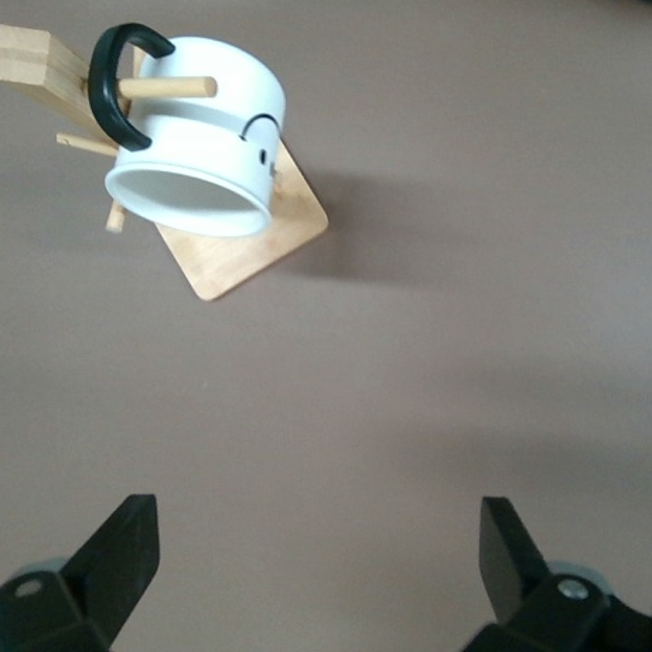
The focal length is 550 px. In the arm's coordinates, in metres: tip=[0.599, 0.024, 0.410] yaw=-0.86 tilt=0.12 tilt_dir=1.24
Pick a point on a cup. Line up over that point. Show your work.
Cup: pixel (194, 170)
Spot straight below the gripper: (369, 384)
Offset right in the image ≈ -0.077 m
Offset up in the image ≈ 0.142 m
Image right, in the arm's axes = (cos(yaw), sin(yaw)) = (cos(-0.86), sin(-0.86)) = (0.652, -0.758)
Image up, in the arm's axes = (-sin(yaw), cos(yaw)) = (0.758, 0.652)
Move = offset right * image right + offset up * image up = -0.077 * (0.652, -0.758) + 0.142 * (0.758, 0.652) = (0.057, 0.151) m
Goal = tip + move = (0.599, 0.024) + (0.057, 0.151) = (0.656, 0.175) m
Length of the move = sqrt(0.057^2 + 0.151^2) = 0.161 m
Lined up already (within 0.02 m)? 0.161 >= 0.02, so no
